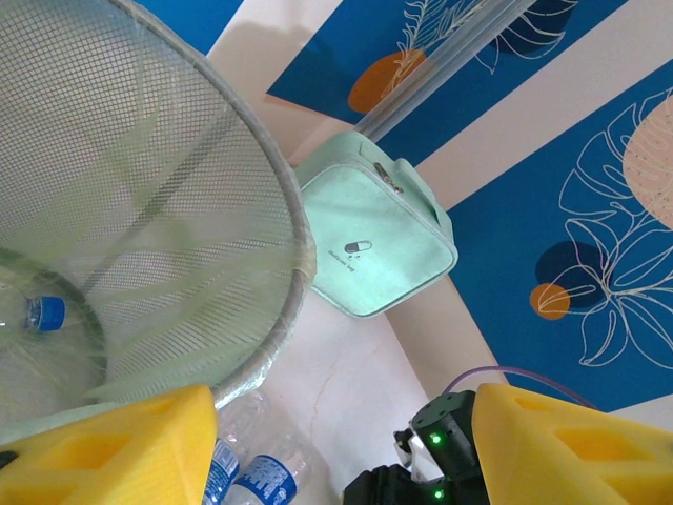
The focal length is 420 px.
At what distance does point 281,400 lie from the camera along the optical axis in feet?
1.719

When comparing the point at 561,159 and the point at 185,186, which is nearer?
the point at 185,186

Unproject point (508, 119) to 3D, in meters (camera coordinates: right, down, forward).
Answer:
(0.296, -0.229, 0.712)

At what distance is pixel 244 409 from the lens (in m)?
0.481

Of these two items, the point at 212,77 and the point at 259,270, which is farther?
the point at 212,77

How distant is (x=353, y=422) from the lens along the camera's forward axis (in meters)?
0.592

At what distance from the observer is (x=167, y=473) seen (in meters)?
0.071

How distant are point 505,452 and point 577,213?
2.247 feet

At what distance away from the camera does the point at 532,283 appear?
0.699 meters

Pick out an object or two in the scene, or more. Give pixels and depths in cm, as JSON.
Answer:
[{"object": "bin", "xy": [302, 254], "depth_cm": 23.7}, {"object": "small capsule-shaped logo", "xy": [358, 249], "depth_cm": 60.3}, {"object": "mint-green case", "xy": [394, 221], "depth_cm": 56.3}, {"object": "plastic bottles", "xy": [265, 481], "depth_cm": 39.3}]

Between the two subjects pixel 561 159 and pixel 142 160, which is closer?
pixel 142 160

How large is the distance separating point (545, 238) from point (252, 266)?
1.915 ft

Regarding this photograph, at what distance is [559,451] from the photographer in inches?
2.45

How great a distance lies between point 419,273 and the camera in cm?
62.2

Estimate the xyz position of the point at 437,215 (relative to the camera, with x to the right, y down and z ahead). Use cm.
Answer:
(14.3, -5.2, 58.8)

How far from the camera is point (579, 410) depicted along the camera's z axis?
0.075 m

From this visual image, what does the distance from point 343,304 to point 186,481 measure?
2.019 feet

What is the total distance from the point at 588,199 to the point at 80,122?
67.9cm
